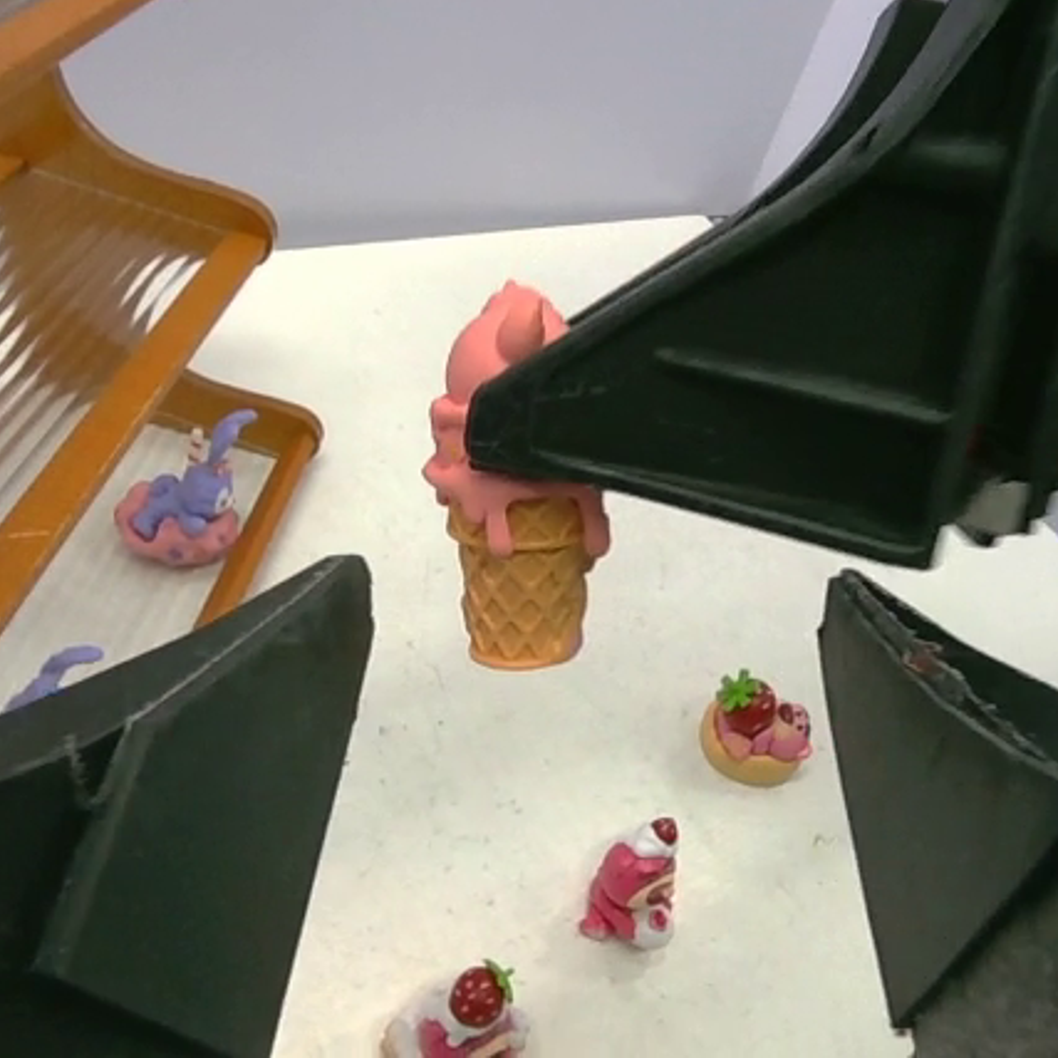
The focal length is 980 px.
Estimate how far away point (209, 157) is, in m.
0.732
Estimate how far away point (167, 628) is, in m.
0.513
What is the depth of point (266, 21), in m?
0.683
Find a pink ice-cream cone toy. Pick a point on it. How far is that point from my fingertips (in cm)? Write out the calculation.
Where the fingertips would meet: at (591, 586), depth: about 14.9 cm
Pink ice-cream cone toy: at (633, 885), depth: about 44.6 cm
Forward = object depth - fingertip depth = 44.6 - 14.9 = 29.7 cm
Right of the fingertips: about 0.9 cm
Down from the fingertips: about 17.2 cm
Distance = sqrt(forward^2 + right^2 + down^2) = sqrt(29.7^2 + 0.9^2 + 17.2^2) = 34.3 cm
